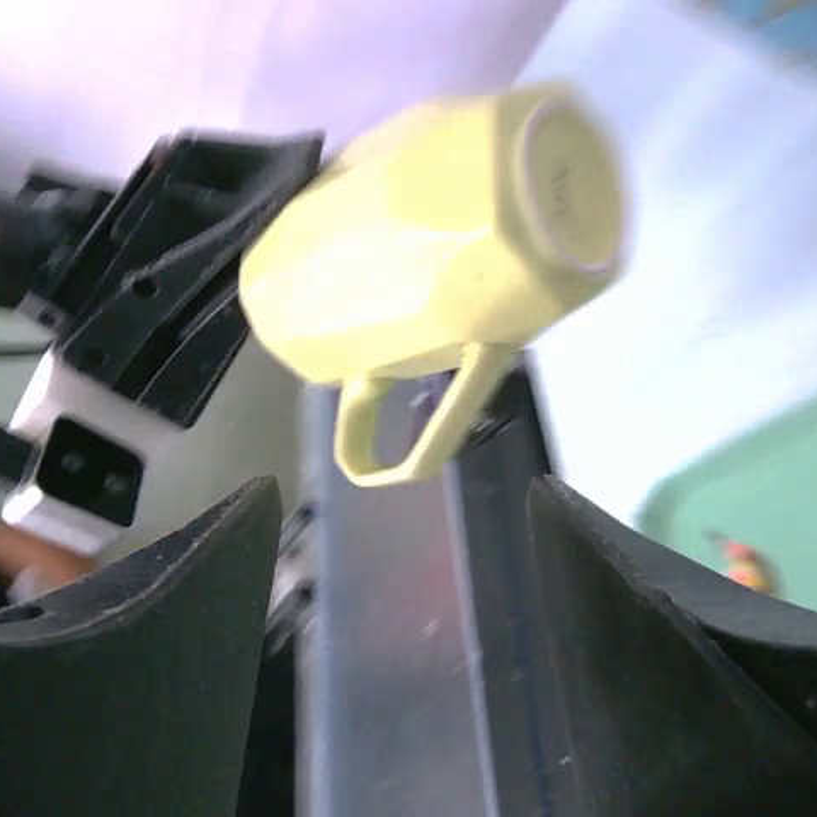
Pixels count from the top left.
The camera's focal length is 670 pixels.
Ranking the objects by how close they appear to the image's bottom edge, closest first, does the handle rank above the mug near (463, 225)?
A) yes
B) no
A) yes
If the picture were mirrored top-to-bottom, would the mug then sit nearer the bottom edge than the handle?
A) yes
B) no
A) yes
